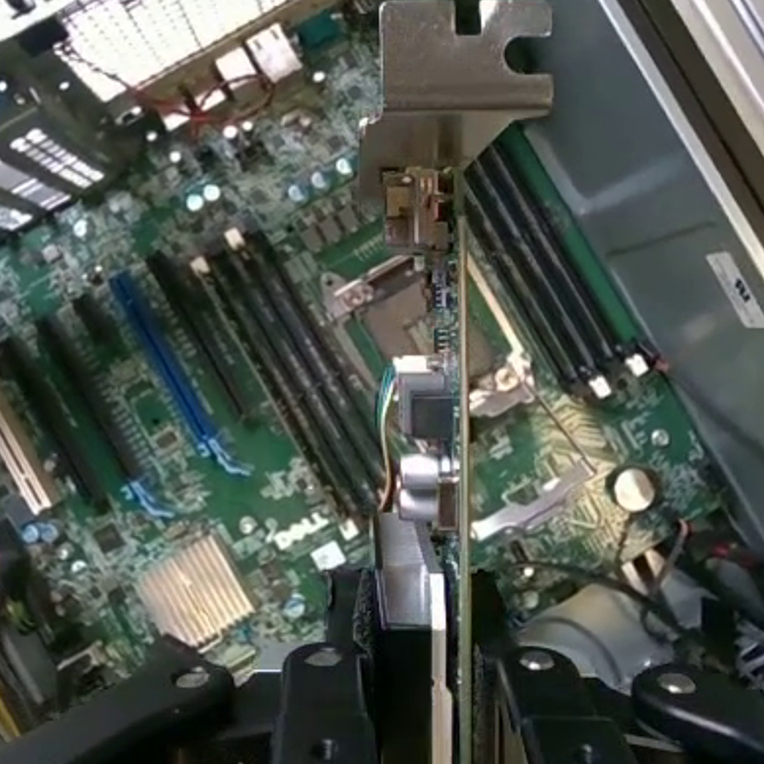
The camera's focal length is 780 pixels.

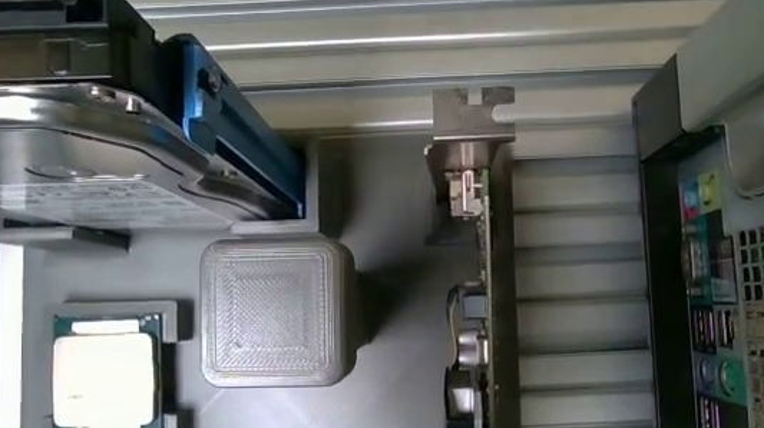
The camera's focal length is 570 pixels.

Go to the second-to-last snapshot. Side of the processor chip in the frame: left.
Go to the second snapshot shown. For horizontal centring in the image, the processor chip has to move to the right.
